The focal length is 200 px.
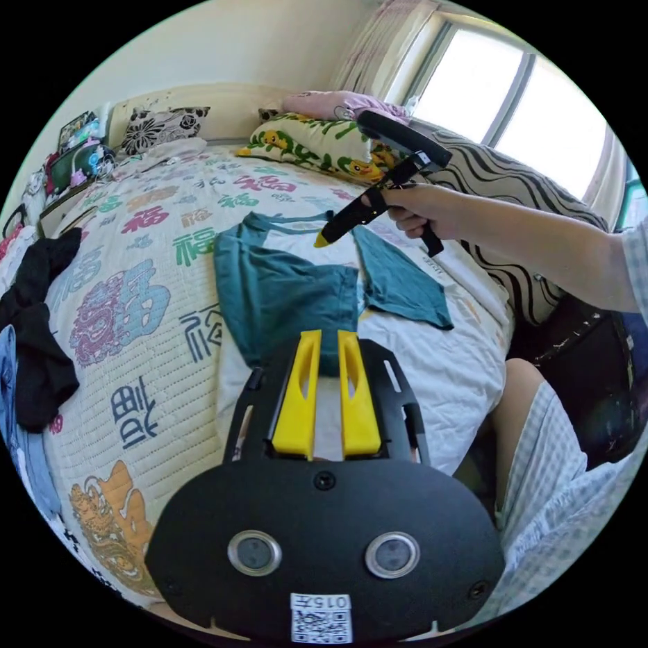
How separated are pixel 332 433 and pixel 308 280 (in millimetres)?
214

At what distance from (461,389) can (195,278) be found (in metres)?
0.474

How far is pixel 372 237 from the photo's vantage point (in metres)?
0.472

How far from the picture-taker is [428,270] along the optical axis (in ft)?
1.608

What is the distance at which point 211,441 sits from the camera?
0.160 m

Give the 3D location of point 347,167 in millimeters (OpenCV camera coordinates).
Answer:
(118, -827, 838)

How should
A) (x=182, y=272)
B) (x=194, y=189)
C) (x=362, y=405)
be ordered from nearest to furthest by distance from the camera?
(x=362, y=405), (x=182, y=272), (x=194, y=189)

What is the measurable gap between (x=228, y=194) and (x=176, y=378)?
0.536 metres

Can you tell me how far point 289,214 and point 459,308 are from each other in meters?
0.490

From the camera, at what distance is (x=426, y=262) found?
1.701 feet

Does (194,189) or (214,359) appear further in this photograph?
(194,189)

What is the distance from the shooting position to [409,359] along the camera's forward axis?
27.8cm

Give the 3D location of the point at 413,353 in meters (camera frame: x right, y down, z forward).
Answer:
(0.141, 0.047, 0.287)

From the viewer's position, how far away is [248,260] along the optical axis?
1.008 feet

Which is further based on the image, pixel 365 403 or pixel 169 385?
pixel 169 385

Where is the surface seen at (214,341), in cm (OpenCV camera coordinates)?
(-13.8, 2.1, 22.3)

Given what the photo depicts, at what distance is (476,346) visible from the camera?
349 mm

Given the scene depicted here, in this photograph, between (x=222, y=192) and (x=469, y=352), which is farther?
(x=222, y=192)

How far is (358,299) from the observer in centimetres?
32.7

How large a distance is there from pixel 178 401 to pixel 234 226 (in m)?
0.348

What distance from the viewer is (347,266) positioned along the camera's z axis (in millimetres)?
340

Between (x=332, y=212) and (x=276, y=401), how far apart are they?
536 millimetres

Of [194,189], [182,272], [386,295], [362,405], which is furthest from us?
[194,189]
